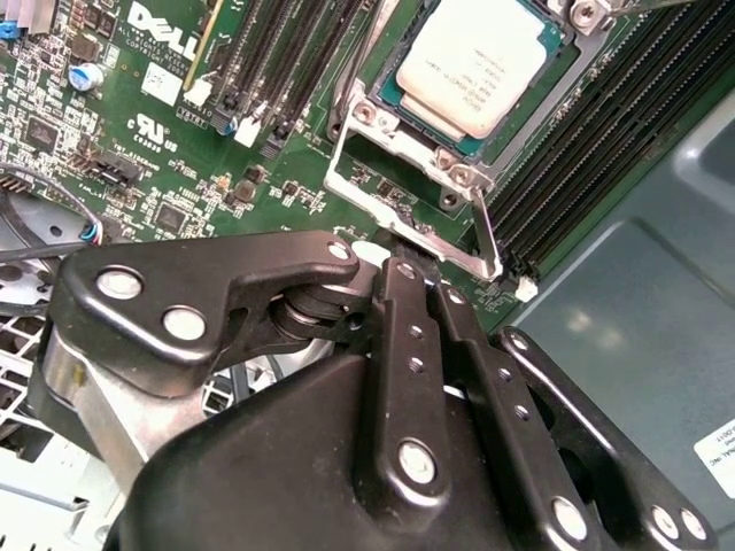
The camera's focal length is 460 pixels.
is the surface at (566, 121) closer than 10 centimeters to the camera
no
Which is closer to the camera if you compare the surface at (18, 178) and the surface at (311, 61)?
I'd say the surface at (311, 61).
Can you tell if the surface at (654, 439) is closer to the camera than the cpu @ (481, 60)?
yes
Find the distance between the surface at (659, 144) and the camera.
Approximately 18.3 centimeters.
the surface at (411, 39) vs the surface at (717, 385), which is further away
The surface at (411, 39) is deeper.
